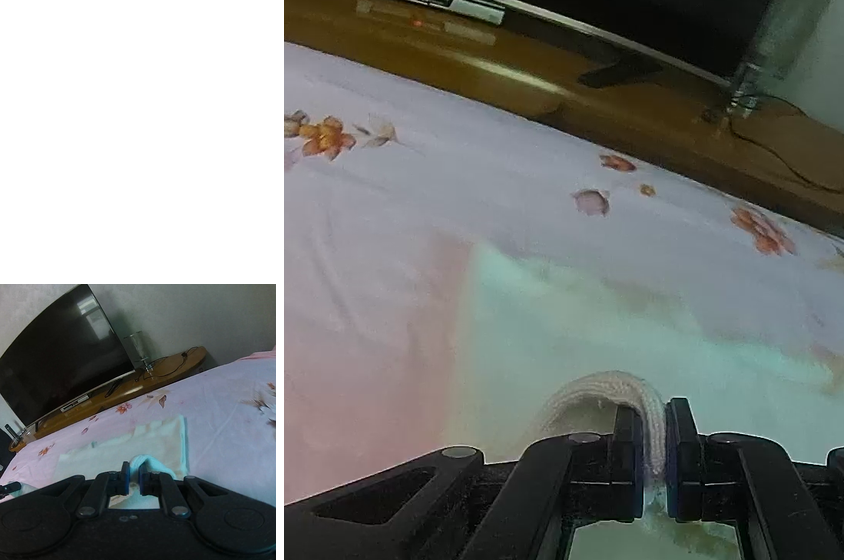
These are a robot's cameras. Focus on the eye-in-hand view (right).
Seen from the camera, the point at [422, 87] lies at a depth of 51.5cm.
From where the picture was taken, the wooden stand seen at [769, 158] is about 88.1cm away.
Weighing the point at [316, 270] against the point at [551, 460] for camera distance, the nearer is the point at [551, 460].
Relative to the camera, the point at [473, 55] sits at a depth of 84.8cm.
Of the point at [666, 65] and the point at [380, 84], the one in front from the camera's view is the point at [380, 84].
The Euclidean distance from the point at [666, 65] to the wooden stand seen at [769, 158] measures 24.6cm.
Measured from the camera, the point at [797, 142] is 98.3cm away.
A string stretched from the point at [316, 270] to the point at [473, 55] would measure 63.2cm.
